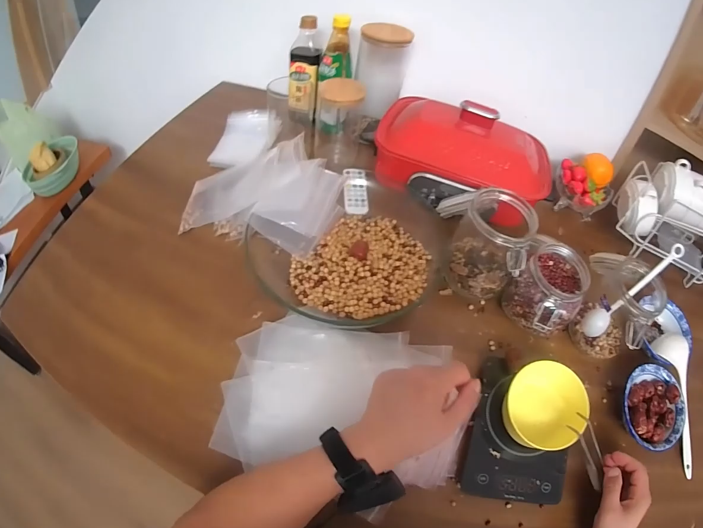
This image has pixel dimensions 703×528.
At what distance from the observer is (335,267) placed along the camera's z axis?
503mm

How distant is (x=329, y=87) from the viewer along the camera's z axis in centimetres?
57.5

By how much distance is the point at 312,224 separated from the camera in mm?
530

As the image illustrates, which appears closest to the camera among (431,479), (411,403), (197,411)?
(411,403)

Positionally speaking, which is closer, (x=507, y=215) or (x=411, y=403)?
(x=411, y=403)

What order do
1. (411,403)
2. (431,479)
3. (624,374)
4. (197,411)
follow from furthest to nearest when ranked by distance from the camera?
(624,374) > (197,411) > (431,479) > (411,403)

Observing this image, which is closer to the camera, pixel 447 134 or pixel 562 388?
pixel 562 388

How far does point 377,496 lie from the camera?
33.1cm

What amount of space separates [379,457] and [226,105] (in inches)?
30.86

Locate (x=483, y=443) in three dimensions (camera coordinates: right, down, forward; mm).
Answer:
(155, 222, 388)

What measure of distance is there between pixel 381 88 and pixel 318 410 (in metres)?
0.603

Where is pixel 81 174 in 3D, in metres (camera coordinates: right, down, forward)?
(-1.017, -0.306, 1.056)

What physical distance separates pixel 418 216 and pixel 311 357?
0.281 m

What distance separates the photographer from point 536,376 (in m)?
0.445

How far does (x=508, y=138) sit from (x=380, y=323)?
0.394 m

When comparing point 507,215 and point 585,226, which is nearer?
point 507,215

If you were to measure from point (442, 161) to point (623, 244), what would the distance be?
45.7cm

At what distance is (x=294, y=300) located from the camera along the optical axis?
0.482 metres

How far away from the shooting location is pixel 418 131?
60.9 cm

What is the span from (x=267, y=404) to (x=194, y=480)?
0.137 m

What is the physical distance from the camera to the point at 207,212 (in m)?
0.586

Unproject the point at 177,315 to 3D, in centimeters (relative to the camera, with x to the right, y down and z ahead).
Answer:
(-24.7, 7.4, 47.3)

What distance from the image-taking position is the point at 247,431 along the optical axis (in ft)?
1.276
